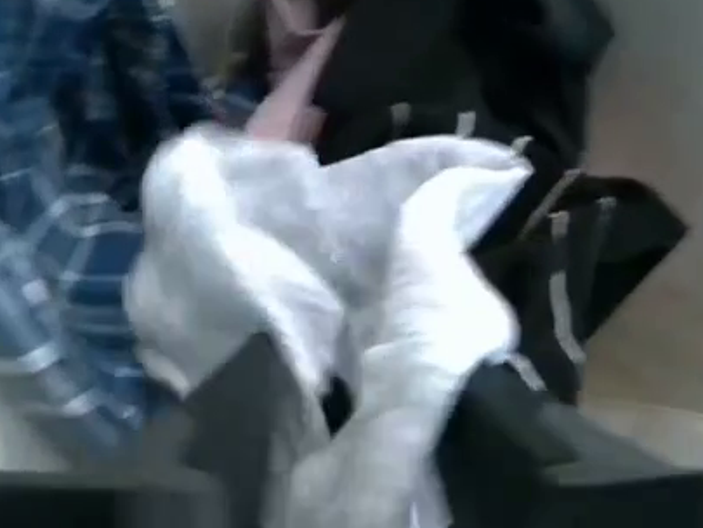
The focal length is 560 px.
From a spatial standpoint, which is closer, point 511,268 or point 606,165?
point 511,268

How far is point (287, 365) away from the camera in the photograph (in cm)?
9.9

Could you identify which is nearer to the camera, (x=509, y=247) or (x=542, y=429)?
(x=542, y=429)

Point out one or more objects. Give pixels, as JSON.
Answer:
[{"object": "white garment", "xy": [316, 244]}]

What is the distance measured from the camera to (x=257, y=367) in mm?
87

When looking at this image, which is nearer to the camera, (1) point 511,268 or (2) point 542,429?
(2) point 542,429

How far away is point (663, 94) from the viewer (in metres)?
0.23

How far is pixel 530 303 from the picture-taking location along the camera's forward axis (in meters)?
0.19

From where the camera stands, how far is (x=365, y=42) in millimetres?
199

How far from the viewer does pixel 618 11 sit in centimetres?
23.4

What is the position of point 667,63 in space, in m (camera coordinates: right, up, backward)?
(0.120, 0.077, -0.229)

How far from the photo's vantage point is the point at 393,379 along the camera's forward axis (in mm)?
87

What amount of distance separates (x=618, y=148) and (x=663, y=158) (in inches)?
0.69

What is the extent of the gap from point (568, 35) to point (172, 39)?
0.14 meters

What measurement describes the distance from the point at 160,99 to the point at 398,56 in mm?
92

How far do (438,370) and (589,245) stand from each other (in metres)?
0.13

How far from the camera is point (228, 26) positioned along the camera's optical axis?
11.36 inches

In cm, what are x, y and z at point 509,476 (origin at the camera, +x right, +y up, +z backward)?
(1.9, -2.6, -7.1)
